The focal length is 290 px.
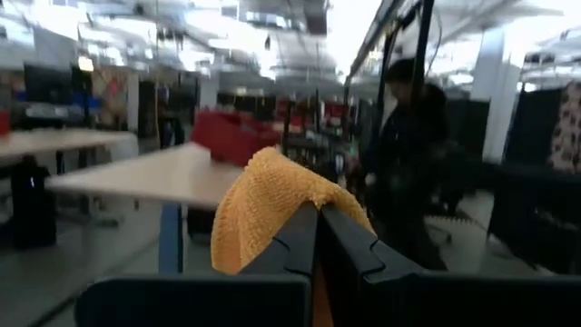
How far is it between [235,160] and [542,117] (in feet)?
9.80

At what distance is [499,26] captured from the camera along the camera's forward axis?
411.3 centimetres

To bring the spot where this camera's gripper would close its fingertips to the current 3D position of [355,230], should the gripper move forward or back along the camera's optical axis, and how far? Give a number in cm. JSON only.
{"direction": "back", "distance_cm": 3.0}

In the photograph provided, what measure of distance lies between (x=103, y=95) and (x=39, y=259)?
3232 millimetres

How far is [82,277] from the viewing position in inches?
81.15

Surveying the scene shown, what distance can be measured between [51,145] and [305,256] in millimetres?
3068

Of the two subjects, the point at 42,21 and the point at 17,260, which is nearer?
the point at 17,260

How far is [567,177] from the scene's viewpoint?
0.29 m

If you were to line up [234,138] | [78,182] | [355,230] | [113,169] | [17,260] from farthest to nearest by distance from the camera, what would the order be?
[17,260], [234,138], [113,169], [78,182], [355,230]

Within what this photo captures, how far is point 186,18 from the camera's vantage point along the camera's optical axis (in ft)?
15.79

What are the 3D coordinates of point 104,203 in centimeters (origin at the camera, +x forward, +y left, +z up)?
(334.3, 214.9, -43.3)

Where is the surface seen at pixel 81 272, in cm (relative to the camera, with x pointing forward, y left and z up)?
(211.9, 153.8, -77.1)

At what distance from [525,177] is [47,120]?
173.50 inches

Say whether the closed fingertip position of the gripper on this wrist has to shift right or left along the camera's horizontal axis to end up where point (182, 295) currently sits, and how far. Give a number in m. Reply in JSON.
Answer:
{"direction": "left", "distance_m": 0.023}

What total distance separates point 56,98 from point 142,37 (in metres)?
1.80

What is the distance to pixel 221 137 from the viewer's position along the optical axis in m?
1.69

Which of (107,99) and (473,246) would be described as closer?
(473,246)

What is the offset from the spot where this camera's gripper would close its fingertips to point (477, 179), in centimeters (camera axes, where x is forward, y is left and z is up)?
(24.5, -21.4, 0.3)

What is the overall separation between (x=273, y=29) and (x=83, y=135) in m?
3.24

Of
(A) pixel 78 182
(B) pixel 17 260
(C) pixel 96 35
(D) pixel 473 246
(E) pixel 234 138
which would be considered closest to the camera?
(A) pixel 78 182

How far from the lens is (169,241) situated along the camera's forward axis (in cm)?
136.4

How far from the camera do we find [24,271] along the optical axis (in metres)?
2.07

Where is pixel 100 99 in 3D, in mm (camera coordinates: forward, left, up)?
(4646, 3062, 1062)

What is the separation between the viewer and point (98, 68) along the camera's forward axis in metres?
4.62

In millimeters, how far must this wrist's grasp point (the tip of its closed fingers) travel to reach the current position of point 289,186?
16

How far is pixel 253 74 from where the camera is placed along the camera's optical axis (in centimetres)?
506.9

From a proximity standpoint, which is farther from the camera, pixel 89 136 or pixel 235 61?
pixel 235 61
